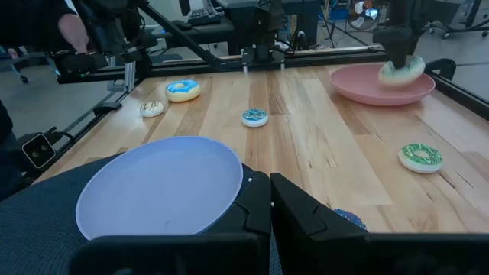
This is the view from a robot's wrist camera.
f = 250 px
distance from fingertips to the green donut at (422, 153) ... 12.3 inches
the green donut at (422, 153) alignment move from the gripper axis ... right: 8.8 inches and down: 3.0 inches
